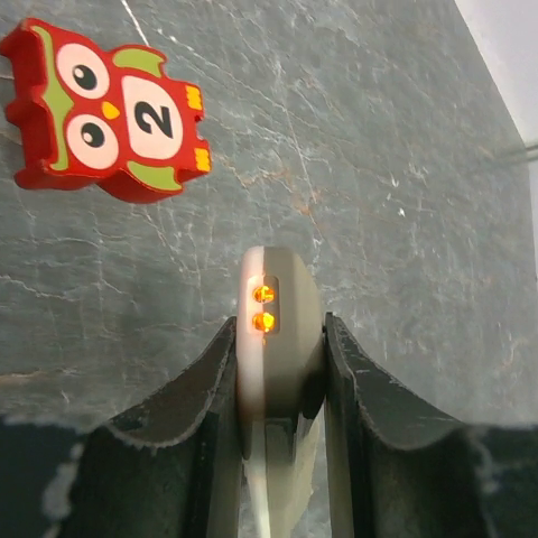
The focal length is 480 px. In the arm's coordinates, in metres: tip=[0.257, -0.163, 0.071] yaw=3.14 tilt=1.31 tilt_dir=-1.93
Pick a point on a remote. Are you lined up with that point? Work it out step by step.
Remote: at (276, 280)
Spot straight below the gripper: (158, 345)
Gap right in the image ≈ -0.026 m, after correcting for the viewing angle (in raw pixels, the point is right of the landing spot)
Gap up in the image ≈ 0.010 m
Image right, in the arm's axes = (cos(yaw), sin(yaw)) = (cos(3.14), sin(3.14)) = (-1.000, 0.002)
Image up, in the arm's axes = (-sin(yaw), cos(yaw)) = (-0.002, -1.000)
Move = gap right × image right + gap up × image up = -0.026 × (-1.000, 0.002) + 0.010 × (-0.002, -1.000) = (0.026, -0.010) m
Goal = tip + move = (0.257, -0.163) + (0.026, -0.010) = (0.283, -0.173) m
Length of the move = √(0.026² + (-0.010)²) = 0.028 m
Lined up (within 0.02 m)? 0.028 ≥ 0.02, so no
